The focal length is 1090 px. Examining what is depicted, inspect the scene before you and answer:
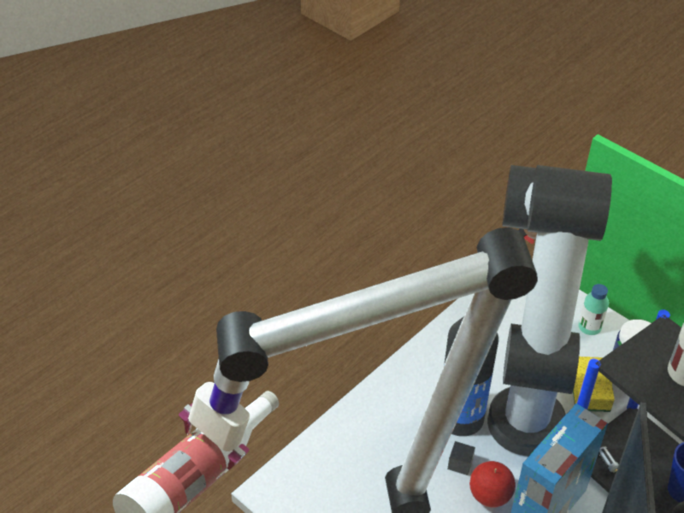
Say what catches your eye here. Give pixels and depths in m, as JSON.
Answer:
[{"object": "bottle", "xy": [594, 310], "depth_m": 2.137}, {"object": "screwdriver", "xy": [608, 459], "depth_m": 1.947}]

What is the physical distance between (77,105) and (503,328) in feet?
6.611

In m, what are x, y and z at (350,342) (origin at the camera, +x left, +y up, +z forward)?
(-0.024, -0.234, 2.959)

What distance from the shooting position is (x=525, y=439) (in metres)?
1.968

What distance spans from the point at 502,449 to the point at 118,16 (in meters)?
2.541

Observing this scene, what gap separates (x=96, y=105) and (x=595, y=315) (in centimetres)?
211.3

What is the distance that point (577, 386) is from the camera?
80.71 inches

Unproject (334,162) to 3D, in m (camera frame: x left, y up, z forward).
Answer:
(0.023, 0.299, 3.478)

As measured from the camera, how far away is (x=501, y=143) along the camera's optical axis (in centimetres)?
356.0

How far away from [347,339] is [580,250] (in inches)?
50.52

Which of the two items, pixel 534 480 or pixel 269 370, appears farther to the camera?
pixel 269 370

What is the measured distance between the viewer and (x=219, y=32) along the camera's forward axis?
3.975 m

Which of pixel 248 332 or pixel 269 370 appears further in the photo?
pixel 269 370

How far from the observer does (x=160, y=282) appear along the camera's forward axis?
310.3 centimetres

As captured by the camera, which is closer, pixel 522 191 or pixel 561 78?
pixel 522 191

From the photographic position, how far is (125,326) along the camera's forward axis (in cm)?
298.7

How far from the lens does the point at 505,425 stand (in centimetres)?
198.9

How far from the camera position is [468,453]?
1.940 m
